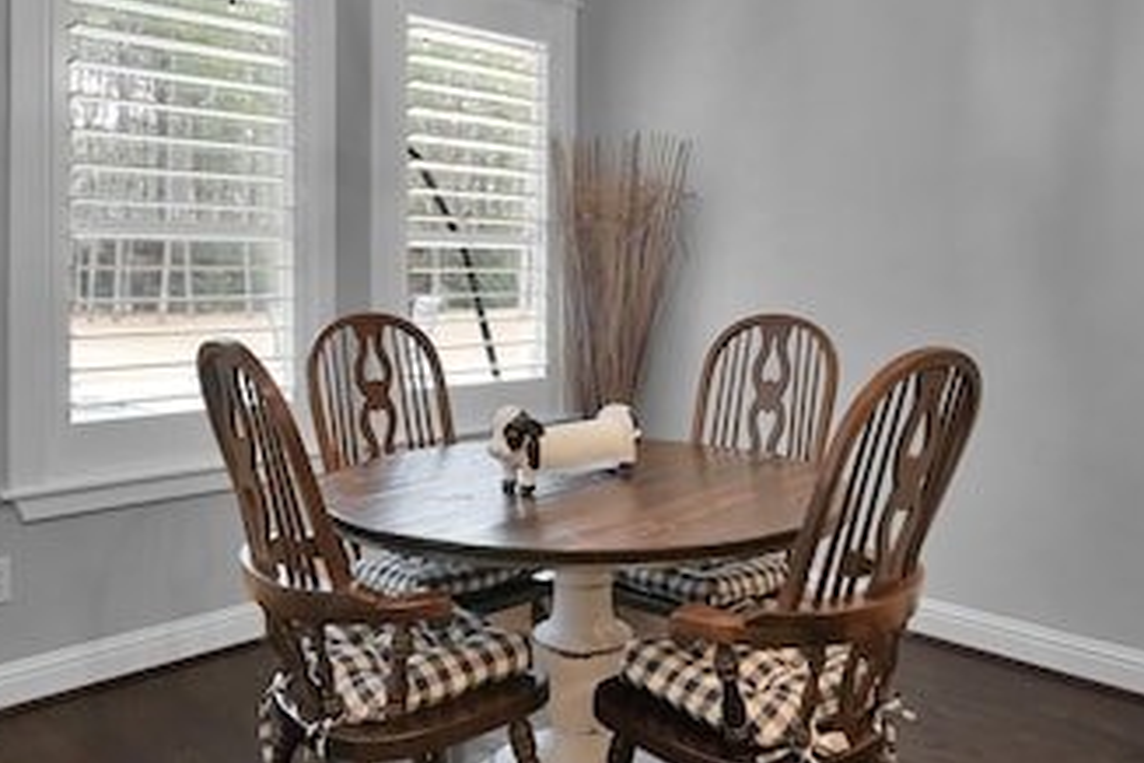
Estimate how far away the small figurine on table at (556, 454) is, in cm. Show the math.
Endpoints: (489, 451), (638, 448)
Actual span ~ 30.9 cm
Span in pixels = sqrt((638 - 489)**2 + (451 - 448)**2) = 149 px
Focal length ~ 1090 px
Distance from the camera = focal length * actual span / span in pixels = 1090 * 30.9 / 149 = 226.0 cm
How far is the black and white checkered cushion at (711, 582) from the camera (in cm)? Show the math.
Endpoints: (616, 593), (786, 575)
Actual span ~ 38.2 cm
Span in pixels = sqrt((786 - 616)**2 + (593 - 575)**2) = 171 px
Distance from the camera = focal length * actual span / span in pixels = 1090 * 38.2 / 171 = 243.5 cm
